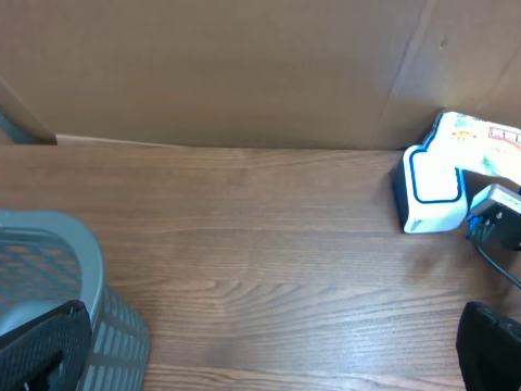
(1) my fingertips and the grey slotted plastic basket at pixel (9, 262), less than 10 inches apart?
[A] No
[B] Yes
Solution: [A] No
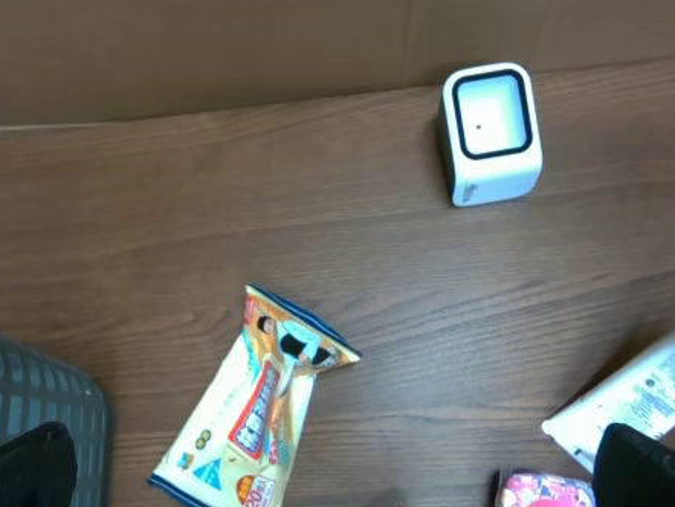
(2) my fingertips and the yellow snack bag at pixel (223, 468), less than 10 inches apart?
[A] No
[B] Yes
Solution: [A] No
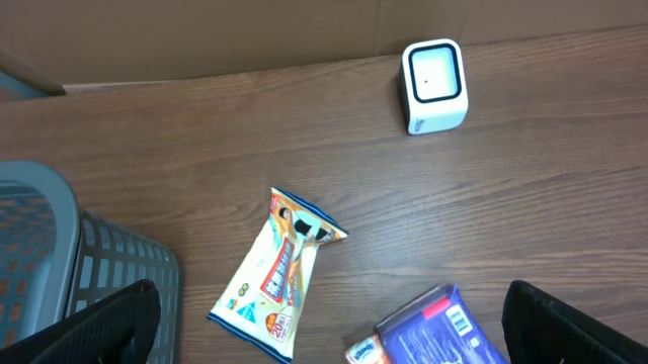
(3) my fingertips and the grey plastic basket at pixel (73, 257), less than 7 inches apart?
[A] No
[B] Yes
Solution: [A] No
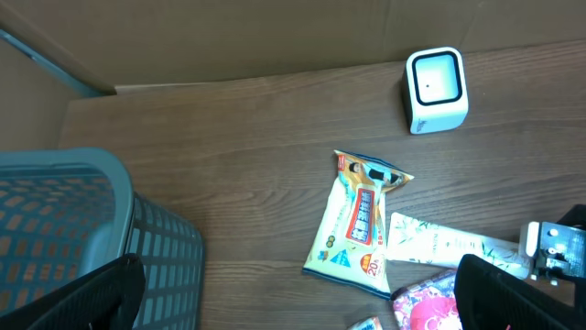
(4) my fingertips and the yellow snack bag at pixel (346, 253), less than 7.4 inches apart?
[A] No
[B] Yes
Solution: [A] No
